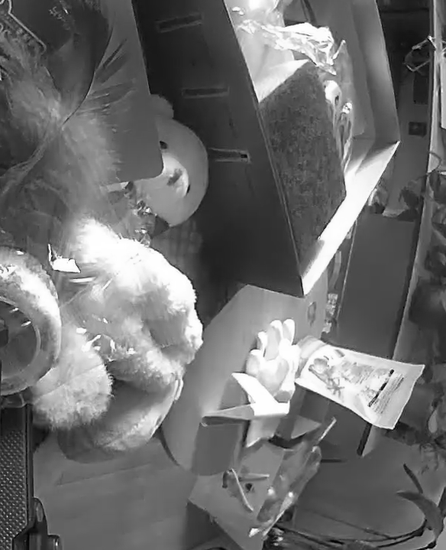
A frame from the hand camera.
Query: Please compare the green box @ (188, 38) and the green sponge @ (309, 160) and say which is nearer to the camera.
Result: The green box
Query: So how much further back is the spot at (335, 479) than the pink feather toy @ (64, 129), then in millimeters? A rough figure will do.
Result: 1407 millimetres
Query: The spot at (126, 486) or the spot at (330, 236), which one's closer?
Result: The spot at (330, 236)
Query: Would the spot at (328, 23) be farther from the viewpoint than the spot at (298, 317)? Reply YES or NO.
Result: NO
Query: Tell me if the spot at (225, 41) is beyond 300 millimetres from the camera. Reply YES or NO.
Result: NO
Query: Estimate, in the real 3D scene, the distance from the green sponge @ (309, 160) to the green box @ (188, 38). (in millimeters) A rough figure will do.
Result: 94 millimetres
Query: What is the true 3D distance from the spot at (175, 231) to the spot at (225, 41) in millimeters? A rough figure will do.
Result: 116 millimetres
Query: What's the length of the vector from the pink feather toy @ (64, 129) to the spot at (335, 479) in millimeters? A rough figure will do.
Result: 1658 millimetres
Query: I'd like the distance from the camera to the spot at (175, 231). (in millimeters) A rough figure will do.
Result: 270 millimetres
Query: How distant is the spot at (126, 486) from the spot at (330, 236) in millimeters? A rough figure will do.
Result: 1041 millimetres
